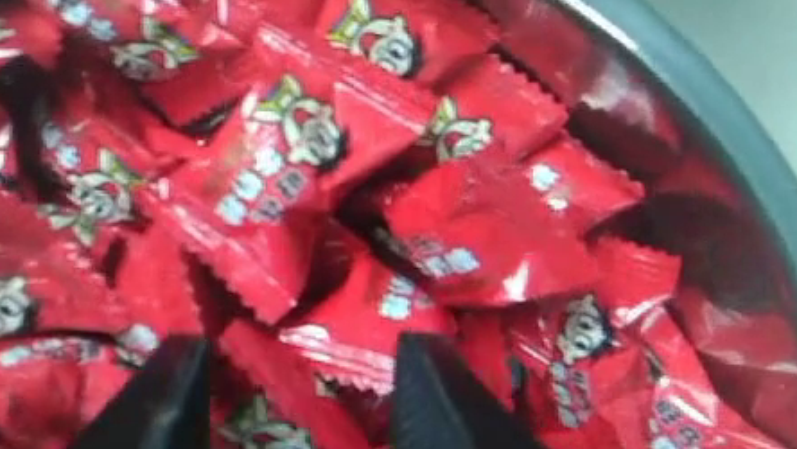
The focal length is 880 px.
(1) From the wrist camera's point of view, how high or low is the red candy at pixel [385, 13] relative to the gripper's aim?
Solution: 45 millimetres up
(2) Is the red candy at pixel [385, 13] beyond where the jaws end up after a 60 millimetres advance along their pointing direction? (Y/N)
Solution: N
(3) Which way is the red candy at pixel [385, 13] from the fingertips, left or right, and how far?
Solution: 13 millimetres right
